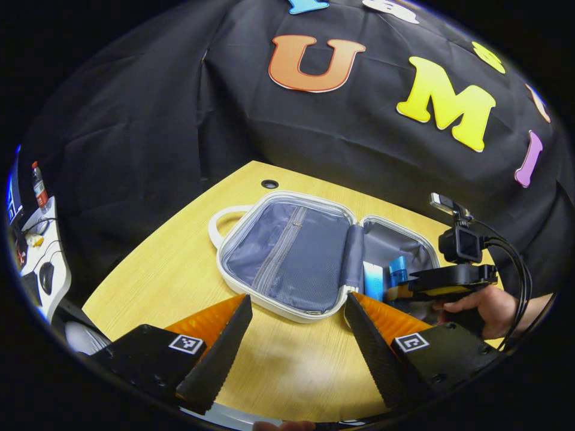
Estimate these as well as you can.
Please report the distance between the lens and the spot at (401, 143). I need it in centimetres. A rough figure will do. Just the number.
47
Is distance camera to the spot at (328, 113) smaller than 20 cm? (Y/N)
N.
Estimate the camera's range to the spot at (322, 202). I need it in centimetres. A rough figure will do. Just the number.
42
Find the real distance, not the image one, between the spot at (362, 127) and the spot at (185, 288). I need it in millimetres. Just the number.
633
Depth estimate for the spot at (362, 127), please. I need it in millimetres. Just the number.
491
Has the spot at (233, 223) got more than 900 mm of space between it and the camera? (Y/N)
N.
